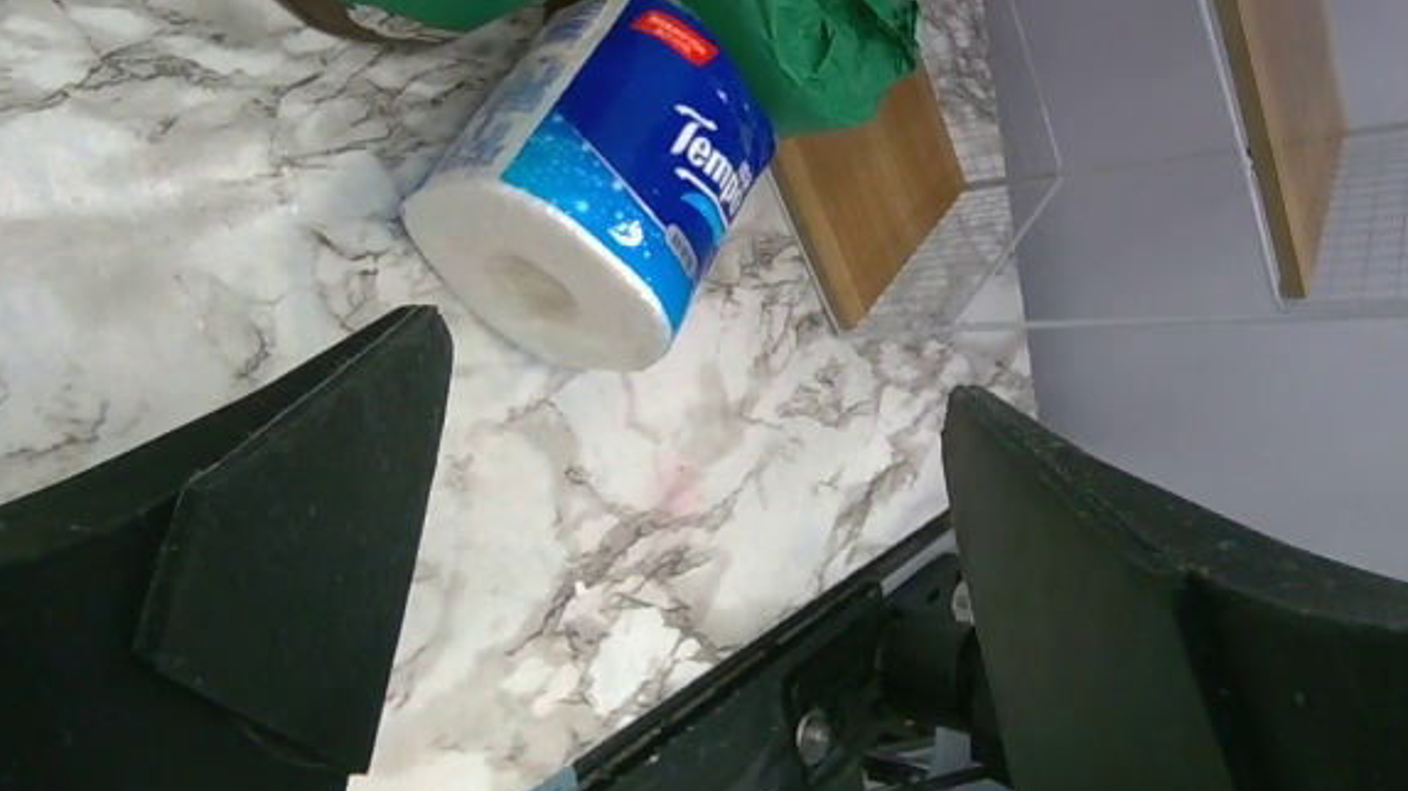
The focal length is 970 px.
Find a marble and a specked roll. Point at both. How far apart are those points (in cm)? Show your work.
Marble: pixel (175, 170), depth ~ 31.8 cm
Specked roll: pixel (576, 214), depth ~ 32.1 cm
Gap across the image ~ 13.5 cm
Depth gap = 32.1 - 31.8 = 0.3 cm
Distance = sqrt(gap across the image**2 + depth gap**2) = sqrt(13.5**2 + 0.3**2) = 13.5 cm
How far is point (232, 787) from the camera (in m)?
0.08
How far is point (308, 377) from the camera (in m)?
0.12
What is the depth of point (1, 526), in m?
0.07
